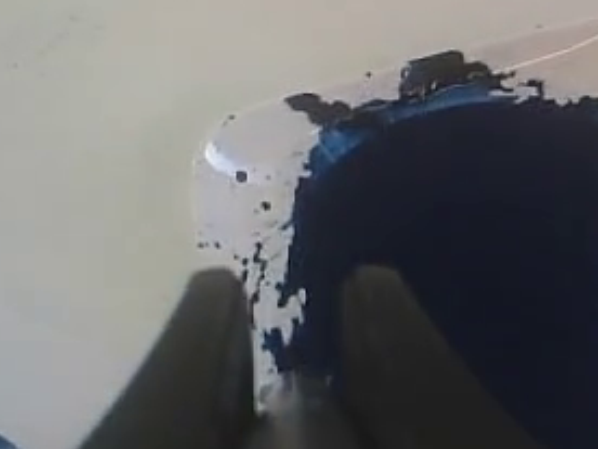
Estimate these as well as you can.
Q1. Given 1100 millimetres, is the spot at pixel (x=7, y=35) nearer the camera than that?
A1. yep

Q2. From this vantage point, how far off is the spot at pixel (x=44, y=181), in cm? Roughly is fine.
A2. It's 45 centimetres away.

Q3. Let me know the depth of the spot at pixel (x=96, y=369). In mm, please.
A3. Maybe 419 millimetres.

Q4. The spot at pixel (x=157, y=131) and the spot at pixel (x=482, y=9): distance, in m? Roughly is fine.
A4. 0.17 metres or so.

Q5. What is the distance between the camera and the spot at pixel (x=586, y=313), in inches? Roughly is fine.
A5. The camera is 17 inches from the spot at pixel (x=586, y=313).

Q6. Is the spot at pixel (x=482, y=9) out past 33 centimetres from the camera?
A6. yep

